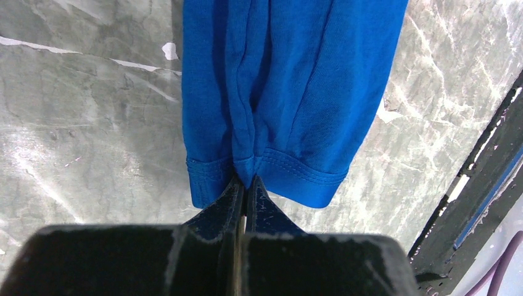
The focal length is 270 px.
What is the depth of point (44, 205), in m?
0.126
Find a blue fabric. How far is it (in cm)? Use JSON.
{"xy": [287, 60], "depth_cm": 11.8}
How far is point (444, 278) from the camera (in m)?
0.321
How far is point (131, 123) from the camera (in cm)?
12.3
